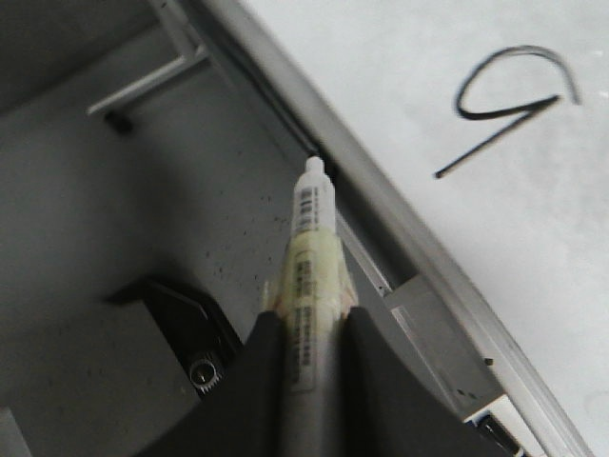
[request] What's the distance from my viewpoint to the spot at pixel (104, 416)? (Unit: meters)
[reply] About 0.608 meters
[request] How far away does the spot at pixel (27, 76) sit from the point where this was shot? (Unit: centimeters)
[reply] About 116.0 centimeters
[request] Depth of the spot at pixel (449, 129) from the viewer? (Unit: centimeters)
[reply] About 22.5 centimeters
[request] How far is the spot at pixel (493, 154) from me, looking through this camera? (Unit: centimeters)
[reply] About 21.5 centimeters
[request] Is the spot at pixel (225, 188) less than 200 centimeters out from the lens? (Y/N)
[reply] Y
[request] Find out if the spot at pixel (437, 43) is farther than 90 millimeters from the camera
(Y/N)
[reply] Y
